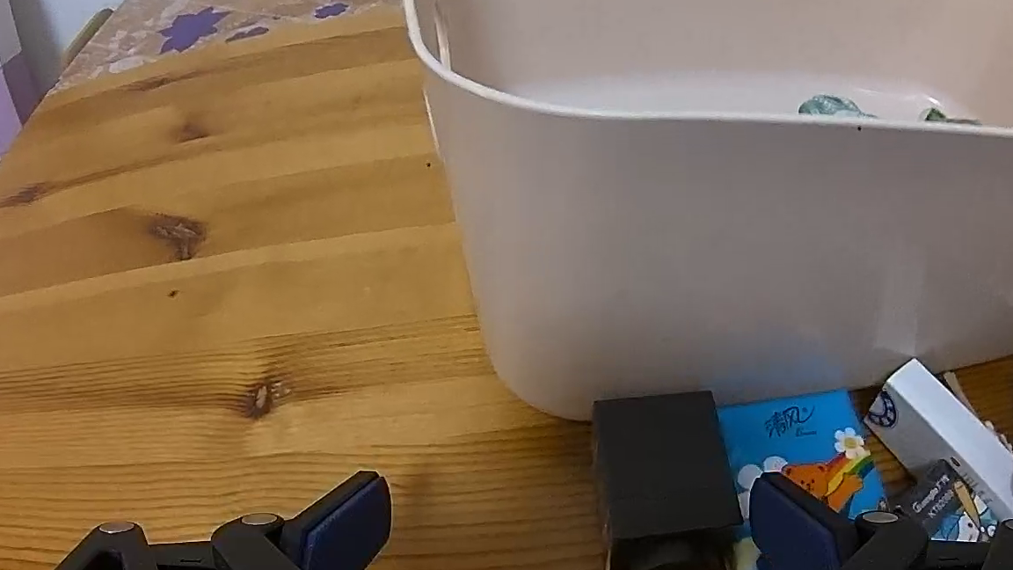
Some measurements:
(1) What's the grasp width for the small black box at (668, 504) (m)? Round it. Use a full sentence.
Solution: The real-world width of the small black box at (668, 504) is close to 0.03 m.
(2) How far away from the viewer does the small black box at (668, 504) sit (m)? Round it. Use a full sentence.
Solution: The range from the camera to the small black box at (668, 504) is 0.15 m.
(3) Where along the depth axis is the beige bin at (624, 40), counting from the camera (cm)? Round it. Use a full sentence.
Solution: The beige bin at (624, 40) sits 29 cm from the camera.
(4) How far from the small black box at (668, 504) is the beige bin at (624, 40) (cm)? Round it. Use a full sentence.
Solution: The small black box at (668, 504) lies at a distance from the beige bin at (624, 40) of about 22 cm.
